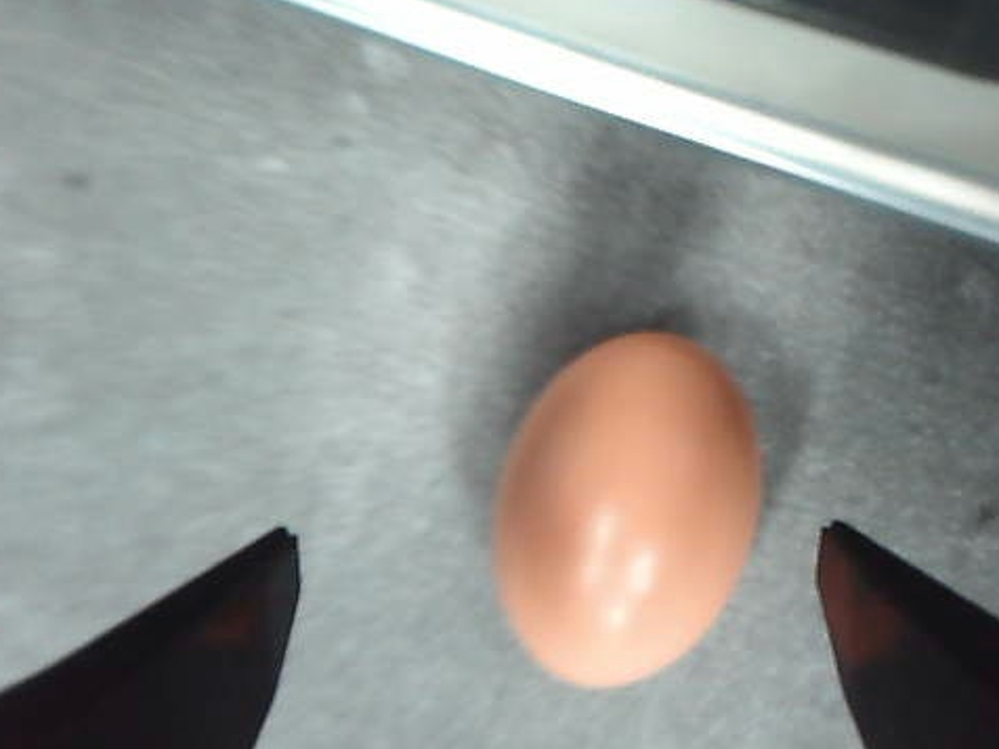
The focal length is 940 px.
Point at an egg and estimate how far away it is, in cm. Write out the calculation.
Position in the image: (626, 506)
Opposite edges: (628, 334), (628, 682)
Size in the image = 682 − 334 = 348 px
True size ≈ 5.7 cm
Distance from the camera = focal length × true size / size in the image = 940 × 5.7 / 348 = 15.4 cm
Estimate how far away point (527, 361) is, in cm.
18.8
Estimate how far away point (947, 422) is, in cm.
17.8
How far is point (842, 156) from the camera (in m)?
0.155
